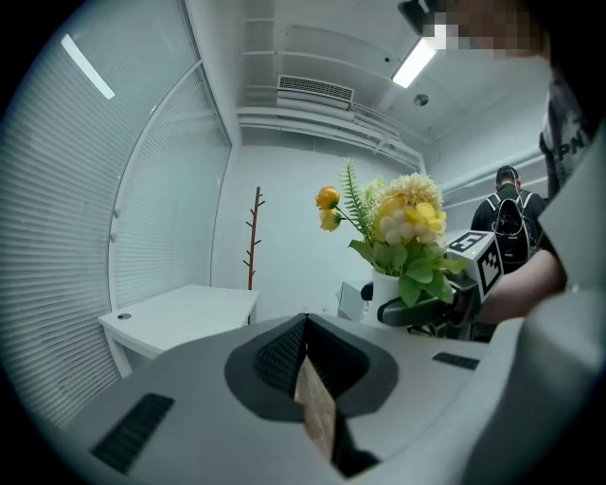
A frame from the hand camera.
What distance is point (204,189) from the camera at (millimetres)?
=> 1123 mm
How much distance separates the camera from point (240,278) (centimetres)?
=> 157.3 cm
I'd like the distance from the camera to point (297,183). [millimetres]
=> 1768 mm
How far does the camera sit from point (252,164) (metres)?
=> 1.695 m
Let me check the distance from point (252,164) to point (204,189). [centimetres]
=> 82.6 cm
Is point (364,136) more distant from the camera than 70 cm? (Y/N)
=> Y
